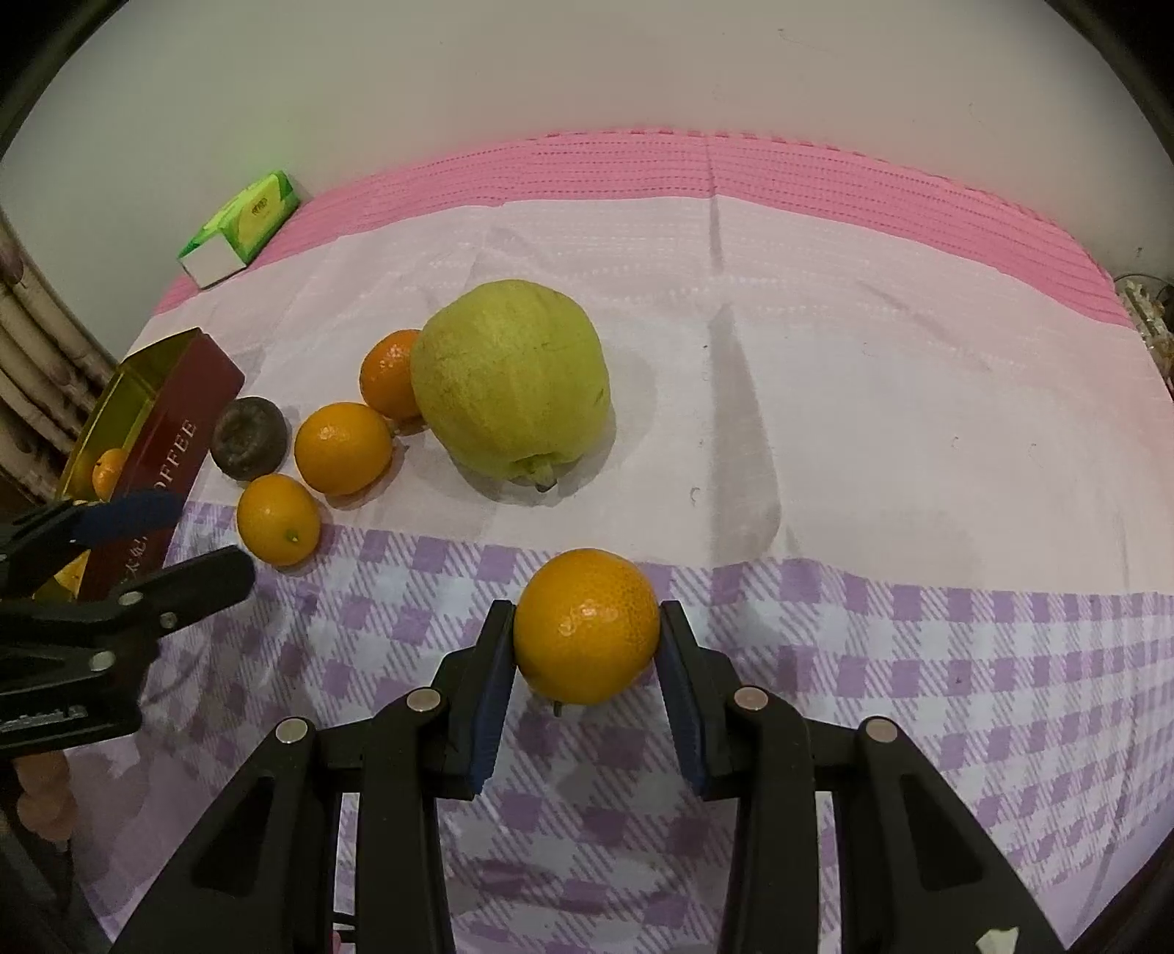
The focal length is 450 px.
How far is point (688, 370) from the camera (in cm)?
17.5
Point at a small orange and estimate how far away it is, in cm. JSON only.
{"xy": [585, 637], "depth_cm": 9.8}
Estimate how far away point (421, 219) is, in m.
0.277
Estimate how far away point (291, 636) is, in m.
0.146
